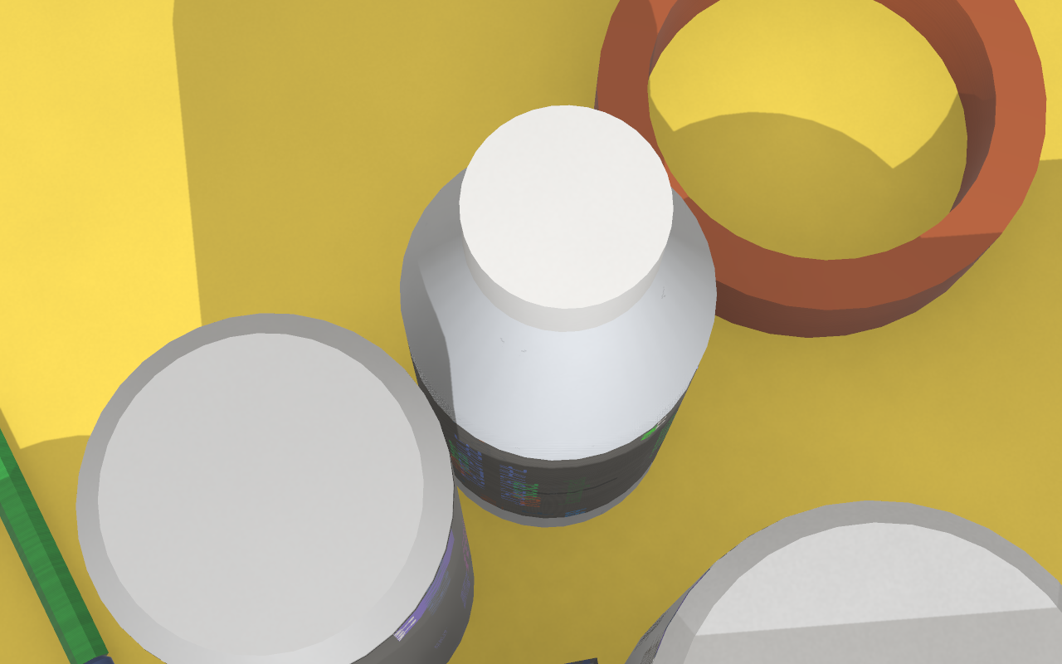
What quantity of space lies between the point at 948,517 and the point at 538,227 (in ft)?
0.265

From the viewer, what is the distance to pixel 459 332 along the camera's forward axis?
0.260 metres

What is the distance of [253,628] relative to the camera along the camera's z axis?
8.97 inches

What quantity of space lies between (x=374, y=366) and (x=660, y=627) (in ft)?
0.247

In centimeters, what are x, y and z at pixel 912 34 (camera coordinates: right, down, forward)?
(9.0, -7.0, 39.6)

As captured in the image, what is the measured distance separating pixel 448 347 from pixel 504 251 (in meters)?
0.035

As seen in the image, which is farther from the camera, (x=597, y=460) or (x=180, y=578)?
(x=597, y=460)

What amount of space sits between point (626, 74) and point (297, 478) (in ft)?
0.534

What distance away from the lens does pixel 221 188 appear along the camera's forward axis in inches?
15.14

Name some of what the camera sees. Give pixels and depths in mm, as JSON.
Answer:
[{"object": "bottle", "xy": [557, 314], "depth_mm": 235}, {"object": "can", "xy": [275, 502], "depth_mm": 232}]

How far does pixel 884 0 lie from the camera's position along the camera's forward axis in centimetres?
39.5

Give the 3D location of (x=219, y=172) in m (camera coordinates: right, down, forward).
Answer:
(-0.071, -0.037, 0.385)

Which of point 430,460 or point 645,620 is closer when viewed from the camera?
point 430,460

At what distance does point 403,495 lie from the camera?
23.3 cm

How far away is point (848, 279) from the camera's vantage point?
0.356 m

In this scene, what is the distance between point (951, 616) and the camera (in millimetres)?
253

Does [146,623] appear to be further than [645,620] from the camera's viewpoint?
No

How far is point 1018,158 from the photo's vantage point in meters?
0.363
